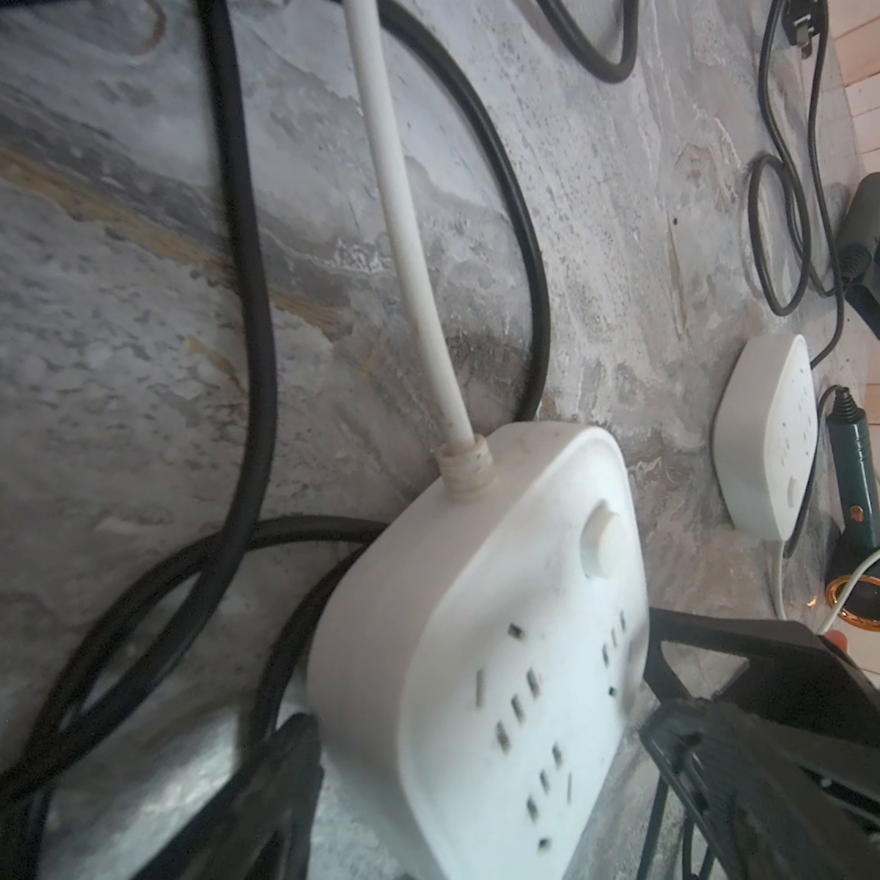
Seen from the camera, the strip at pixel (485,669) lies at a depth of 93 millimeters.
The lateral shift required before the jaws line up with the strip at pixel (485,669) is 6 millimeters left.
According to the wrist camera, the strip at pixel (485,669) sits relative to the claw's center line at 11 millimeters up.
